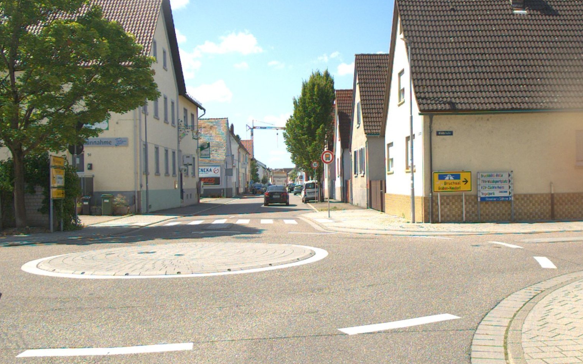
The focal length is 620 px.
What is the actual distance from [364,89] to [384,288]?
29.9 meters

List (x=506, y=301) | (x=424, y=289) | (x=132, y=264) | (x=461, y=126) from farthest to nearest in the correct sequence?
(x=461, y=126)
(x=132, y=264)
(x=424, y=289)
(x=506, y=301)

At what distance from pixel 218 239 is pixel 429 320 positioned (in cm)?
1078

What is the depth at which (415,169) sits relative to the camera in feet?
76.6

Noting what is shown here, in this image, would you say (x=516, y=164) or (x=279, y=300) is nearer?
(x=279, y=300)

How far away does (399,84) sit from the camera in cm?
2653

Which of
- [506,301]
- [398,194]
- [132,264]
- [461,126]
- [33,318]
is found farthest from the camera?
[398,194]

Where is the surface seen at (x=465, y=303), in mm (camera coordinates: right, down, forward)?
(2176, 1453, 7671)

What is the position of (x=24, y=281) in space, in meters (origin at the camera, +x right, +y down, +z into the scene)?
(-4.26, 1.51, 10.06)

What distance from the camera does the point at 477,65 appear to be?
2333 centimetres

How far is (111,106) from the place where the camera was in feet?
71.5

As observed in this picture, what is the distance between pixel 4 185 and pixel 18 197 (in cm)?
59

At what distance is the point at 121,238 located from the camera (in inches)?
747

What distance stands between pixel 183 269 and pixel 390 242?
6.16 metres

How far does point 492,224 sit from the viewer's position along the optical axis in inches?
803

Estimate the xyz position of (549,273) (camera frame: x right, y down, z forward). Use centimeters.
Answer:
(415, 141, 984)

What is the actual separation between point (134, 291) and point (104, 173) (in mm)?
27305

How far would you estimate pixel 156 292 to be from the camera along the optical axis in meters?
8.63

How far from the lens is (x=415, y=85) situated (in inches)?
889

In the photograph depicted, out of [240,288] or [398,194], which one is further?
[398,194]

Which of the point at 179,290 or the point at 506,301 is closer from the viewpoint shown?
the point at 506,301

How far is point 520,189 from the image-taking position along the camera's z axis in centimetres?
2200

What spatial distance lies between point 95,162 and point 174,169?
32.4 ft
